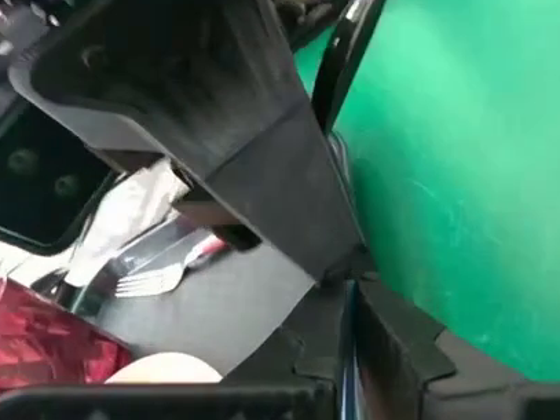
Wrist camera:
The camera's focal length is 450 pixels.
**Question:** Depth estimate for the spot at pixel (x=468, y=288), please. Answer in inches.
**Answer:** 8 inches

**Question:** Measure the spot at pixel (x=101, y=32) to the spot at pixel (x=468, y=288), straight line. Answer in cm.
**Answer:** 18 centimetres

